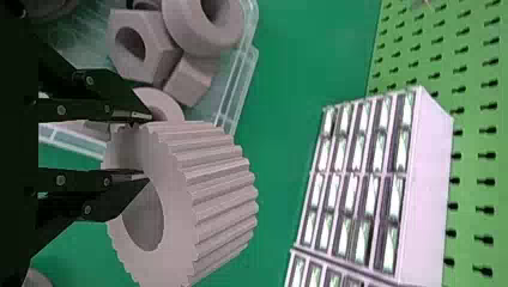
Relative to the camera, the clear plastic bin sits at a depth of 0.354 metres.
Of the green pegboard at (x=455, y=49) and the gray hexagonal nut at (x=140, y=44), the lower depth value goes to the gray hexagonal nut.
